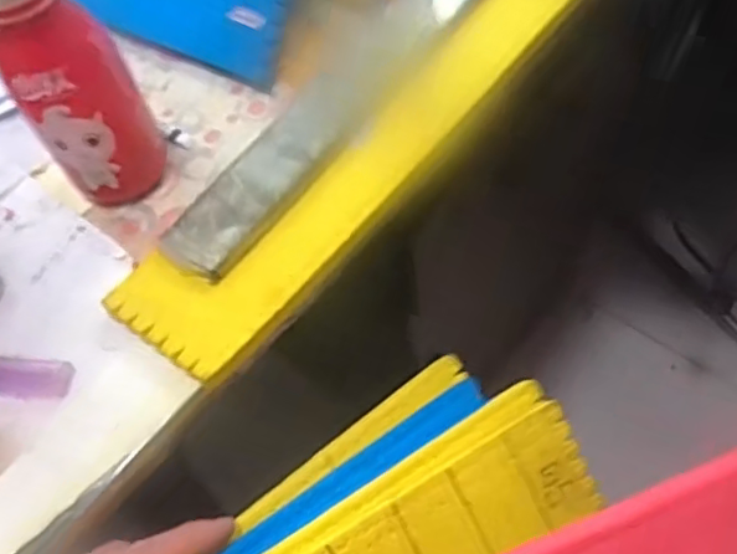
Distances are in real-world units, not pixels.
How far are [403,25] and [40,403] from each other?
292 millimetres

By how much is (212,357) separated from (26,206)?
167mm

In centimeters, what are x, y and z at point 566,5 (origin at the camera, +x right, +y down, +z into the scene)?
(11.7, -15.5, 44.5)

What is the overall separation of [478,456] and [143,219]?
0.752ft

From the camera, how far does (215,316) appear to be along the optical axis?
0.358 m

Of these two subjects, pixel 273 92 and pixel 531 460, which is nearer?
pixel 531 460

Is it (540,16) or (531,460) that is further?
(540,16)

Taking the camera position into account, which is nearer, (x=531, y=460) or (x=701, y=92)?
(x=531, y=460)

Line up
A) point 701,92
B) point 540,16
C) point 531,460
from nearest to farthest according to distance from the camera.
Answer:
point 531,460 → point 540,16 → point 701,92

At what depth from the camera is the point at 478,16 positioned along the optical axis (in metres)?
0.444

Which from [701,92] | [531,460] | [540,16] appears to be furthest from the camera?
[701,92]

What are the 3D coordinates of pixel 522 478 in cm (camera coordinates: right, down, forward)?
(8.0, 10.5, 35.6)

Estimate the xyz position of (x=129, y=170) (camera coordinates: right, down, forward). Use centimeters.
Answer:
(-13.1, -5.5, 41.2)

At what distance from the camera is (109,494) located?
0.338 meters

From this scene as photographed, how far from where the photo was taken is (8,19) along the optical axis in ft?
1.114

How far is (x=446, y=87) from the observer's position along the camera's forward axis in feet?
1.380

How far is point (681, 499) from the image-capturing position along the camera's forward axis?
0.272 meters

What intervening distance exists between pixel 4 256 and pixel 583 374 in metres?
0.899

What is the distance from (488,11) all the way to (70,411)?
1.060 feet

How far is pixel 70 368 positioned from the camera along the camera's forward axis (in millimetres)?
362

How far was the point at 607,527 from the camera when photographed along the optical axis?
0.262 meters

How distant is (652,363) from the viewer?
1.066 meters

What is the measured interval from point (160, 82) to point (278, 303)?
19.6 cm
